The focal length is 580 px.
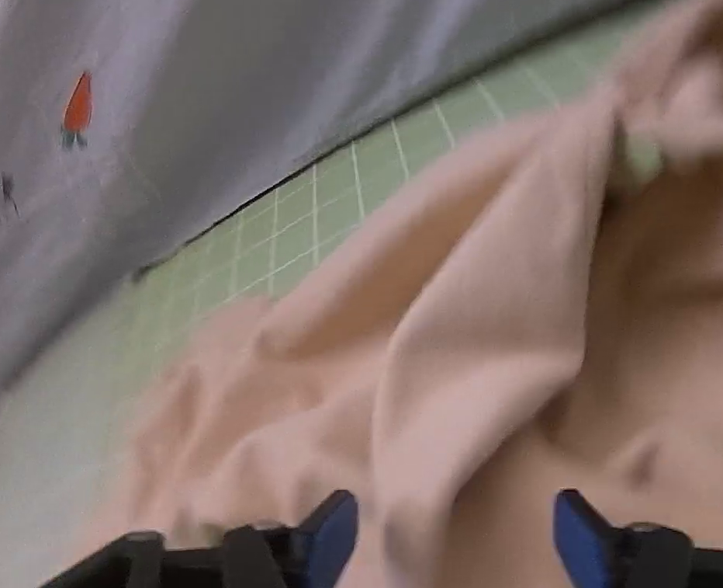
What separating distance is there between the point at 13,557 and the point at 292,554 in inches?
18.25

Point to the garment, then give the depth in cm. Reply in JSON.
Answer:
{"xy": [486, 325], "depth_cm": 19.7}

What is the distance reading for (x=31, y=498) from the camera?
43.5 centimetres

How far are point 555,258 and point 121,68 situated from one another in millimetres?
404

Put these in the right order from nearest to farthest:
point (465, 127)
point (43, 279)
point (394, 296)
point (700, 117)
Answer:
point (700, 117) < point (394, 296) < point (465, 127) < point (43, 279)

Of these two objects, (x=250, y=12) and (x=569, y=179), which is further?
(x=250, y=12)

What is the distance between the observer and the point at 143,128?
0.466 metres

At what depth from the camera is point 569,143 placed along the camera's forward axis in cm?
19.8

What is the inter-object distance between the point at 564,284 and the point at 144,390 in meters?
0.338

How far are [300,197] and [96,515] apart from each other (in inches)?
11.43

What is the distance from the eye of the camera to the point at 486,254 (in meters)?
0.199

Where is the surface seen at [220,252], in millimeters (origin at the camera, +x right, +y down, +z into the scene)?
(-122, -37, 489)

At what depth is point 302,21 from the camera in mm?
419

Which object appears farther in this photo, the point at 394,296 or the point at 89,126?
the point at 89,126

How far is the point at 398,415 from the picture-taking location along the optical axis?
0.196 m

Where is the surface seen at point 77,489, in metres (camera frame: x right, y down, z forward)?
(-0.227, 0.142, 0.395)

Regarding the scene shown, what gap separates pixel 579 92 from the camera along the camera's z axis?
0.364 metres

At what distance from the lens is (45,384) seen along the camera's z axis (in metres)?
0.555
